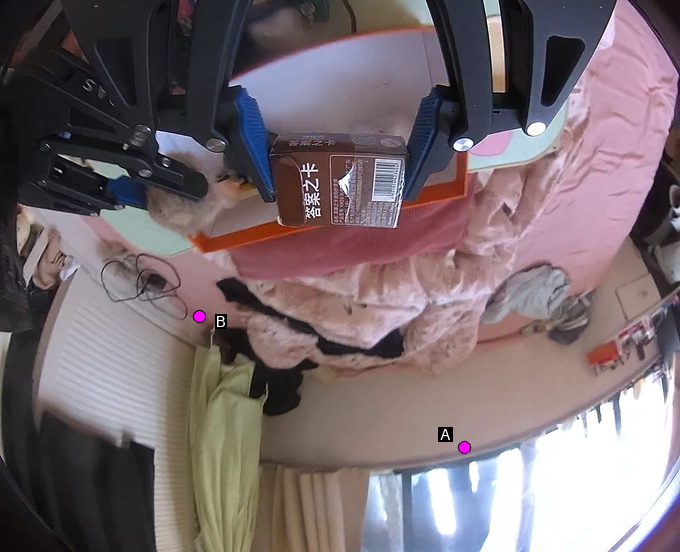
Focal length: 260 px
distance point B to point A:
123.6cm
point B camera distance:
85.2cm
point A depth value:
85.7cm
